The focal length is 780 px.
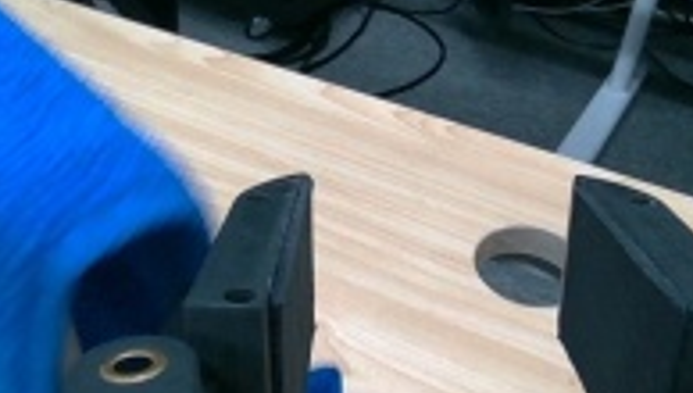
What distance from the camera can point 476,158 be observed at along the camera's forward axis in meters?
0.397

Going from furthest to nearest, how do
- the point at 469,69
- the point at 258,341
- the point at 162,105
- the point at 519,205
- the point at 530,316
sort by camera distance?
the point at 469,69, the point at 162,105, the point at 519,205, the point at 530,316, the point at 258,341

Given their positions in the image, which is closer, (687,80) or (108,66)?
(108,66)

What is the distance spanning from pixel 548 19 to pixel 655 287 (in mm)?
1891

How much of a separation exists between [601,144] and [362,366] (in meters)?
1.242

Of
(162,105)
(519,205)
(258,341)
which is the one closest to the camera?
(258,341)

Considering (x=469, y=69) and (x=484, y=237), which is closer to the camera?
(x=484, y=237)

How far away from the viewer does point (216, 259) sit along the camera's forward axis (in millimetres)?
85

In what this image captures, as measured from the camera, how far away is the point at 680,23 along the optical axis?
1.840 metres

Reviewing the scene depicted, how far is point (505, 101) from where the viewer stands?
1588 mm

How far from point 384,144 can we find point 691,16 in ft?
5.538

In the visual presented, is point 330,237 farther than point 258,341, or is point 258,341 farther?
point 330,237

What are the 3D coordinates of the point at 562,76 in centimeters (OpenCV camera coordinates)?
(46.9, -25.8, 166.8)

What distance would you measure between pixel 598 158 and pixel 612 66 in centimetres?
36.7

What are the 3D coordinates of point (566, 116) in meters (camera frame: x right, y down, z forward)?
(0.444, -0.161, 1.551)

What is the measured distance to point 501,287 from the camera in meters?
0.337

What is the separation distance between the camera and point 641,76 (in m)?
1.635

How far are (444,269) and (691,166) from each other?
4.146 feet

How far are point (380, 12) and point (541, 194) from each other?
1536mm

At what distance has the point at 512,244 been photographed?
1.171 feet

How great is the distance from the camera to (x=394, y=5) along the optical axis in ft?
6.178

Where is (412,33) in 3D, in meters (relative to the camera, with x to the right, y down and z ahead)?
(0.154, -0.372, 1.786)

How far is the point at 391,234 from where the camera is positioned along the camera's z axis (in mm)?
352
